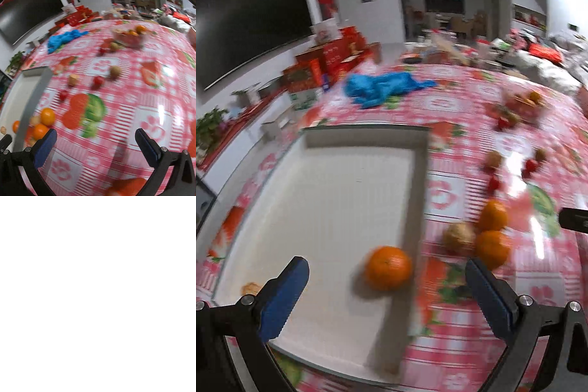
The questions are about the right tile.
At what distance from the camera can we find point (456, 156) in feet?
0.879

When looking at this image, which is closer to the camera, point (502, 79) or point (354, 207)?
point (354, 207)

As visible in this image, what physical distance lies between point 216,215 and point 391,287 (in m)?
1.476

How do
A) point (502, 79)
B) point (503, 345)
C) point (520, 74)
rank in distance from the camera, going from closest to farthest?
point (503, 345) < point (502, 79) < point (520, 74)

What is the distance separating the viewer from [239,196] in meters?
0.213

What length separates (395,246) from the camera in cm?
19.2

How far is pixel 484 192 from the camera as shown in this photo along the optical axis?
226 mm

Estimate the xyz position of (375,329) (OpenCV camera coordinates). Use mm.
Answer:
(-13, 115, 144)

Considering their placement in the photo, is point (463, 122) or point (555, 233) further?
point (463, 122)

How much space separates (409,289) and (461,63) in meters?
0.852

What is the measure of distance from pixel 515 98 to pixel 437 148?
0.670 feet

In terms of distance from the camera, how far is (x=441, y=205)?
0.724ft

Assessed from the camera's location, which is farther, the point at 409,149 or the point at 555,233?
the point at 409,149

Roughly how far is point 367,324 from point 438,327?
62mm

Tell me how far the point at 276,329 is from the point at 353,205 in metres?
0.174

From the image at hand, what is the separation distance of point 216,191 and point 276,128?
69.9 cm

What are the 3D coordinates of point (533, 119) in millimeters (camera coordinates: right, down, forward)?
(289, -158, 307)

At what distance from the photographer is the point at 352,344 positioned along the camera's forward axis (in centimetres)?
13.5

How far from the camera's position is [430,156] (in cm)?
27.1

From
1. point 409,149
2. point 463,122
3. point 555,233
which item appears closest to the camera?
point 555,233

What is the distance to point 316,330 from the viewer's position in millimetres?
143

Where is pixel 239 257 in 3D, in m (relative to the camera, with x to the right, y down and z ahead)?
(-0.184, 0.072, 0.178)

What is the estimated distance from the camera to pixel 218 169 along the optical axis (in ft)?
3.281
